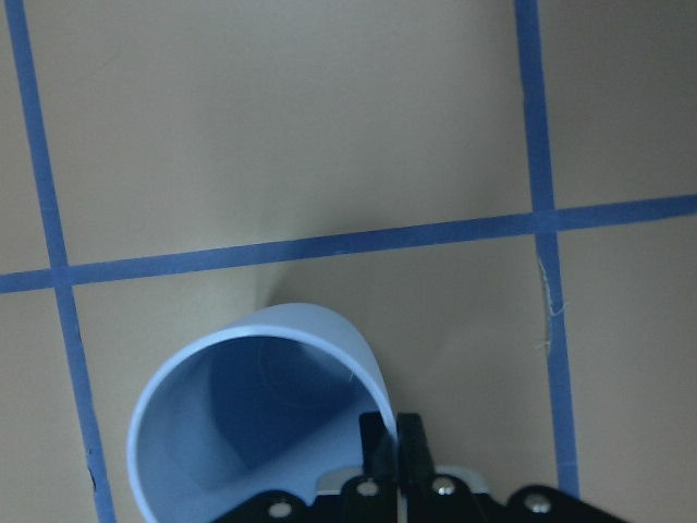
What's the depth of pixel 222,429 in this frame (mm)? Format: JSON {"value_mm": 204}
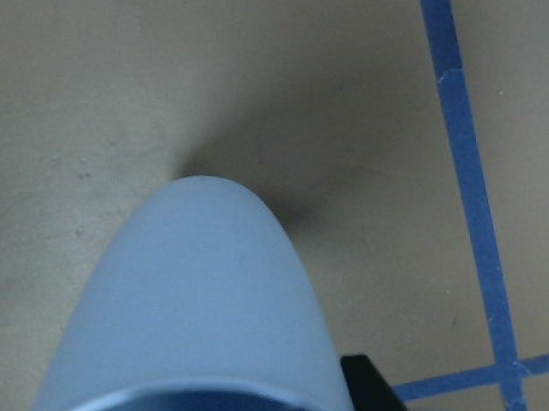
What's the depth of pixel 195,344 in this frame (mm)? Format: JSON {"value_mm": 119}
